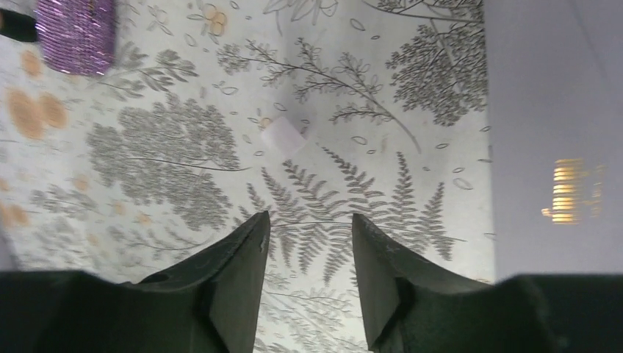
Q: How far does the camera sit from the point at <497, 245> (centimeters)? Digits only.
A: 17.1
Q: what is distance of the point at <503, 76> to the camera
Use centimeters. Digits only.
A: 14.2
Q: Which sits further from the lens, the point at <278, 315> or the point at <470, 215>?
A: point at <278, 315>
